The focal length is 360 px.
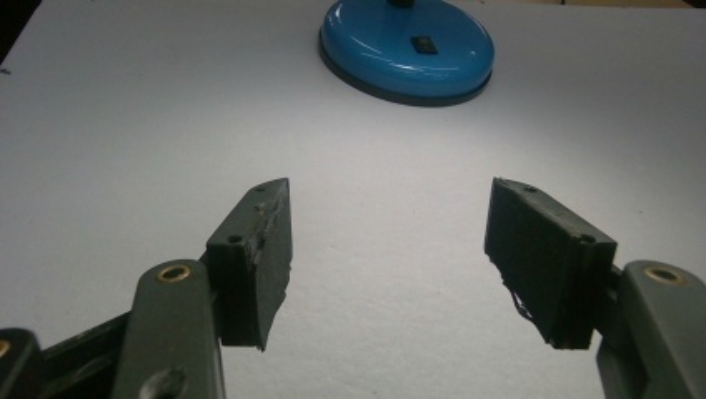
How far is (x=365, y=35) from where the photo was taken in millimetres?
262

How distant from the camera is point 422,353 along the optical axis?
0.486 ft

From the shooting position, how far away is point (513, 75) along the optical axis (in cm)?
30.3

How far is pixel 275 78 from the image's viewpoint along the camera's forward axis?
255mm

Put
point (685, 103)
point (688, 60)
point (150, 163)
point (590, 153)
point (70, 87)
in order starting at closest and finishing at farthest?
point (150, 163)
point (70, 87)
point (590, 153)
point (685, 103)
point (688, 60)

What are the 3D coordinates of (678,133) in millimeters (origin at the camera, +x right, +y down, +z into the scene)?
(256, -52, 283)

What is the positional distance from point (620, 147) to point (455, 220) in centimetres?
16.1

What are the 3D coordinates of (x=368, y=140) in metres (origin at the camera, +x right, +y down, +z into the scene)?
(0.010, -0.037, 0.227)

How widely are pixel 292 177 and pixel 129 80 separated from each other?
13.5 centimetres

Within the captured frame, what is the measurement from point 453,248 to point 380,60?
0.462 feet

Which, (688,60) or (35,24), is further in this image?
(688,60)

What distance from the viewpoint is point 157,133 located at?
0.207m

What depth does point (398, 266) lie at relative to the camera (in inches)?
6.79

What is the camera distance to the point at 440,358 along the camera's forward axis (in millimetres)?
148

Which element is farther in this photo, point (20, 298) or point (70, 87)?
point (70, 87)

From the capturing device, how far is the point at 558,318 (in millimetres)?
73

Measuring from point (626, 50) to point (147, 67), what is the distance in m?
0.440
